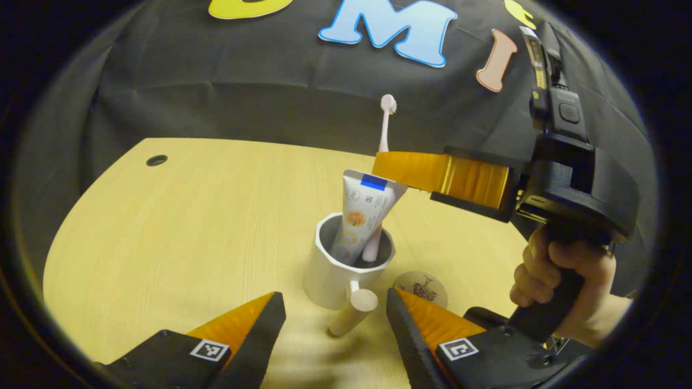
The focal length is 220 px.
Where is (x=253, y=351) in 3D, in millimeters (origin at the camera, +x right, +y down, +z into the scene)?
(-45, 88, 72)

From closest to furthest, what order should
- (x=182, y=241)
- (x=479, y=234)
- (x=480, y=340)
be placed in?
(x=480, y=340), (x=182, y=241), (x=479, y=234)

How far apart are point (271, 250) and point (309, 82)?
510 mm

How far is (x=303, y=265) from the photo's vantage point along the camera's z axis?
27.0cm

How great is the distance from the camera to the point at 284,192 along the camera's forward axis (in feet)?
1.282

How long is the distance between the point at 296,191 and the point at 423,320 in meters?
0.349

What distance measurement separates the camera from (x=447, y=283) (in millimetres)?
302

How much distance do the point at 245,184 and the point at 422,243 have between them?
1.172 feet

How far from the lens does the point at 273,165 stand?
465 millimetres

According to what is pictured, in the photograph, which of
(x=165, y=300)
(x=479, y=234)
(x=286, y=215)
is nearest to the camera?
(x=165, y=300)

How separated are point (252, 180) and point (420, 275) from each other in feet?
1.188

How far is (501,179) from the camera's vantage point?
3.75 inches

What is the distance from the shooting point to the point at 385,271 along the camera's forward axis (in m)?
0.297

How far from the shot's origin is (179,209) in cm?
27.7

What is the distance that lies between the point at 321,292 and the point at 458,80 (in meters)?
0.787

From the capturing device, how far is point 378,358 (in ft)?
0.572

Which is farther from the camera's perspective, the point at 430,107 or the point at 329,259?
the point at 430,107

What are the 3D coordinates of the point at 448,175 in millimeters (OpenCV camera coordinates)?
(64, -14, 124)

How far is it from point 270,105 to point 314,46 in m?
0.233

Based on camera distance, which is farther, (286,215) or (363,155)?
(363,155)

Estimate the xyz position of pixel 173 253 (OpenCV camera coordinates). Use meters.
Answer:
(-0.231, 0.087, 0.212)

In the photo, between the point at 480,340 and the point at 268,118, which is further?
the point at 268,118

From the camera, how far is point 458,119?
2.150 feet
